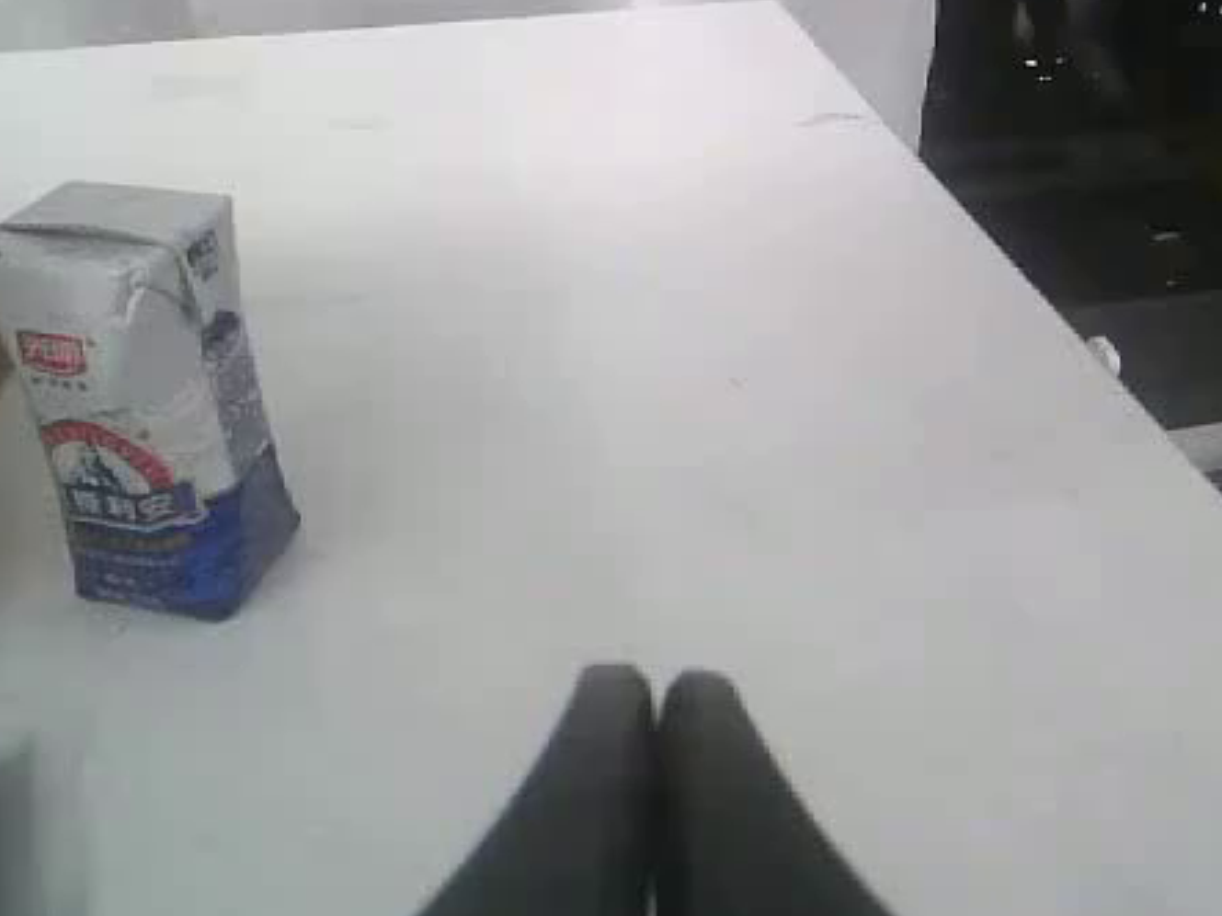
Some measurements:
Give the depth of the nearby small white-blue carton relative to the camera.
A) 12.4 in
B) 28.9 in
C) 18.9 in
A
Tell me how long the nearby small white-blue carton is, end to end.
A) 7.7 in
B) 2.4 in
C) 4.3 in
C
